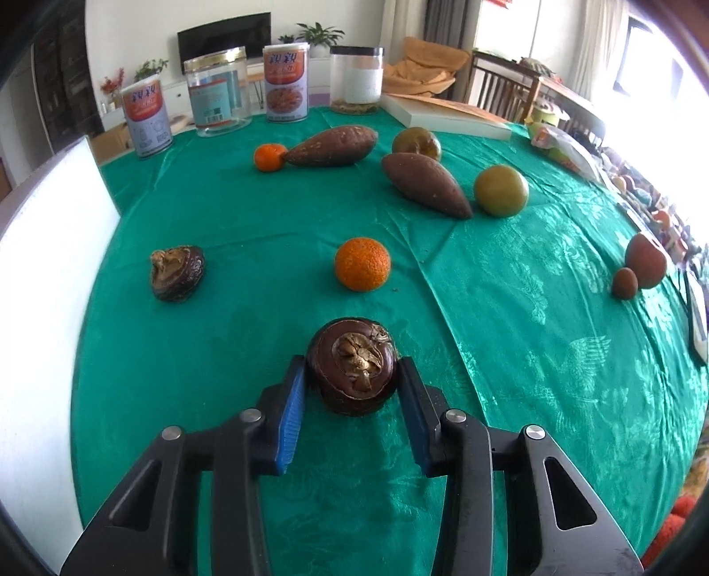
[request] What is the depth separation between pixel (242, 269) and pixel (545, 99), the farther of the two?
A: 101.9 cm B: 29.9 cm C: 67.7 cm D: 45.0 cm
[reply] A
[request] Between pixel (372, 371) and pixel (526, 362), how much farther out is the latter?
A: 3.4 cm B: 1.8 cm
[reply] A
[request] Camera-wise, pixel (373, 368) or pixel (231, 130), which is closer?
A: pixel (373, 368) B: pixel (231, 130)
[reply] A
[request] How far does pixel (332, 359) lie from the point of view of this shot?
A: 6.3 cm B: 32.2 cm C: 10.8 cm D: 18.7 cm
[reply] C
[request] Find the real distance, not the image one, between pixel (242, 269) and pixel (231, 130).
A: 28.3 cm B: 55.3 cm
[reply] A
